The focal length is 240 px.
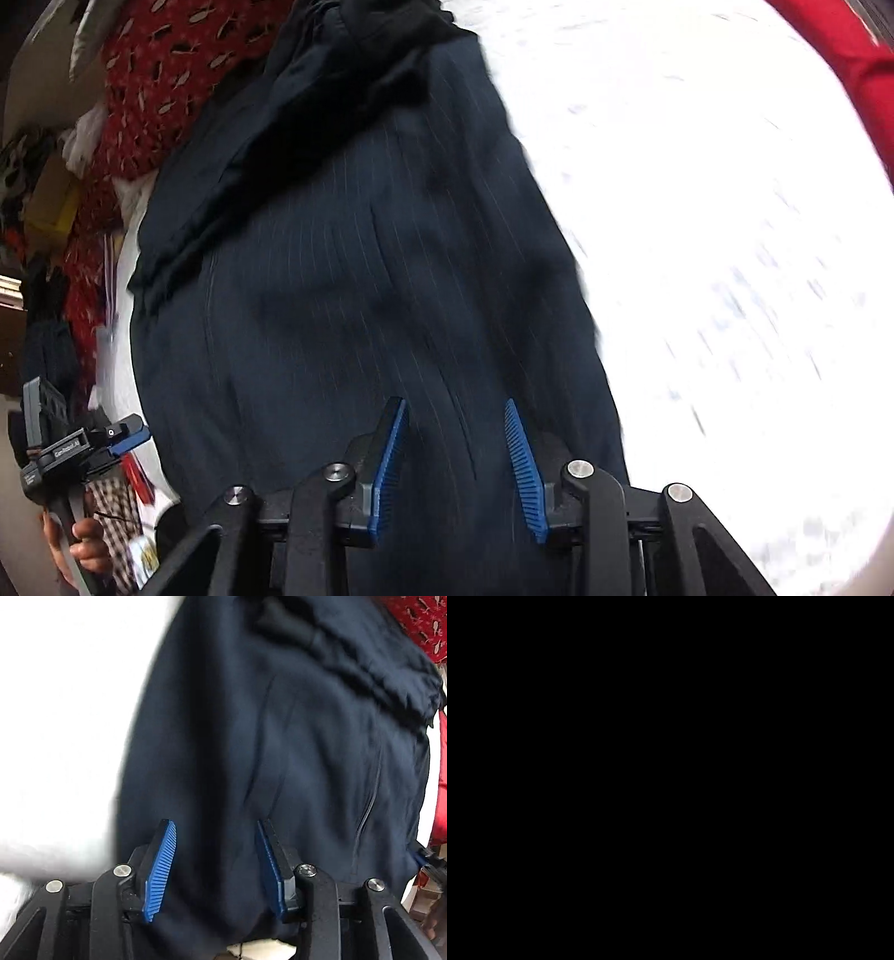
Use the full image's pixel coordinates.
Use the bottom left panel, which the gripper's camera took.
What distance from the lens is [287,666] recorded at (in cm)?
15.6

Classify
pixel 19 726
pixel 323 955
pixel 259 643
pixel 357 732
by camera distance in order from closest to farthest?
pixel 323 955 < pixel 19 726 < pixel 259 643 < pixel 357 732

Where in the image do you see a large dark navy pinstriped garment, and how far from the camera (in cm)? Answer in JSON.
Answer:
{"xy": [285, 727], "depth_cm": 16.1}

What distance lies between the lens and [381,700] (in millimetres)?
205

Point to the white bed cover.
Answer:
[34,666]

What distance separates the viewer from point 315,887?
6.5cm

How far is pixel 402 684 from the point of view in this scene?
8.52 inches

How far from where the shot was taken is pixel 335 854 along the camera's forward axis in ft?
0.614

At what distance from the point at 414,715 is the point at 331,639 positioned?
0.611ft

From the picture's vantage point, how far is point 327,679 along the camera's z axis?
0.545ft

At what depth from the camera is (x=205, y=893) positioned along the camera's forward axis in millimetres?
144

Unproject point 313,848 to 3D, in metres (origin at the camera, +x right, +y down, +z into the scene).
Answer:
(0.072, 0.057, 0.174)

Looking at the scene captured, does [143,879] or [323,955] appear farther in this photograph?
[143,879]

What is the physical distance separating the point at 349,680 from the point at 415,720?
17.1 cm

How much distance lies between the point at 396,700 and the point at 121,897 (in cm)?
31.0

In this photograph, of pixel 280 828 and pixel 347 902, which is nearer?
pixel 347 902

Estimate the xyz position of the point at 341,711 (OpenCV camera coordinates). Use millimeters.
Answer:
(97, -53, 173)

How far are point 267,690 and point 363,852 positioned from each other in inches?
7.63

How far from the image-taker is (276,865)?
79 mm
